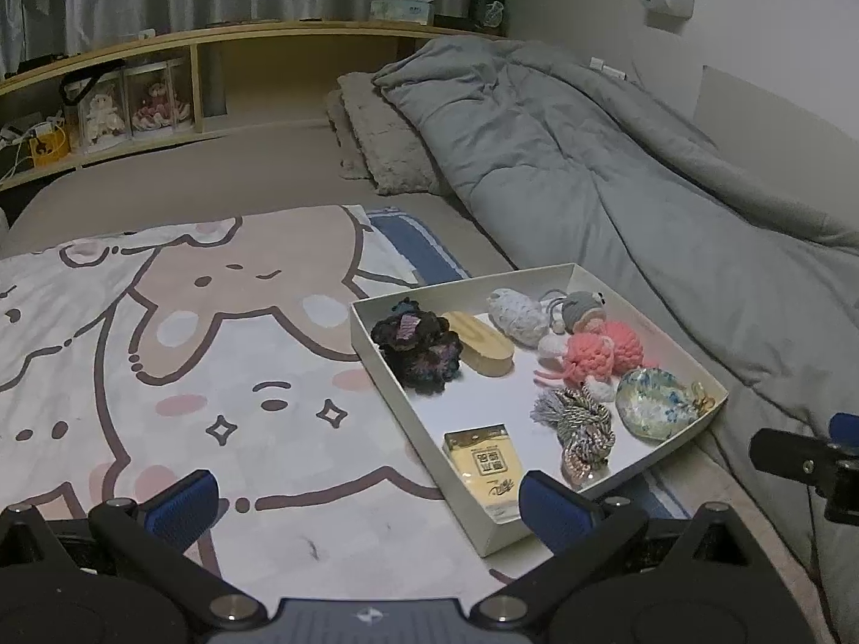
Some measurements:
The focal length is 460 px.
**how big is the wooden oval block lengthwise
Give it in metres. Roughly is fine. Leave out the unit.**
0.08

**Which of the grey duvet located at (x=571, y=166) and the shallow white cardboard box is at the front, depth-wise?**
shallow white cardboard box

